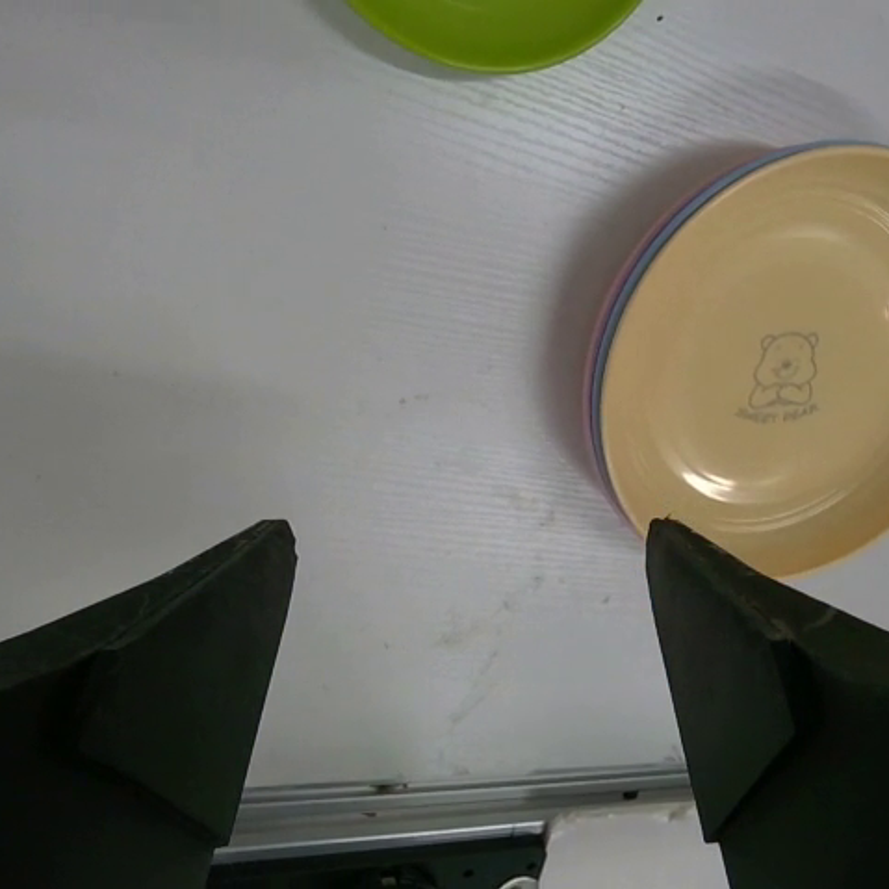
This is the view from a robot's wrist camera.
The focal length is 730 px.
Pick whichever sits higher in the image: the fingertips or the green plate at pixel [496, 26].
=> the green plate at pixel [496, 26]
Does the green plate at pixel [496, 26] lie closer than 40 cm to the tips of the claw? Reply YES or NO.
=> YES
